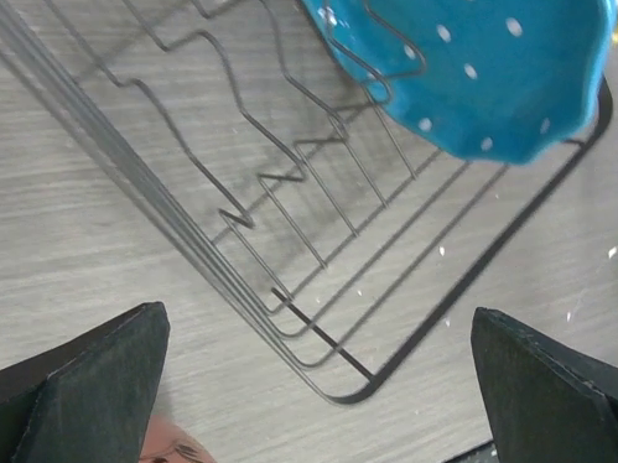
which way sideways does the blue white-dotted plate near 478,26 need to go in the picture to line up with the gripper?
left
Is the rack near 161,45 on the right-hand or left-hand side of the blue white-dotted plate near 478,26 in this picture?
left
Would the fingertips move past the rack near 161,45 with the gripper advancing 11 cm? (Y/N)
N.
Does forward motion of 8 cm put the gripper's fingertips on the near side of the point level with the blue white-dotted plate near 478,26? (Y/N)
Y.
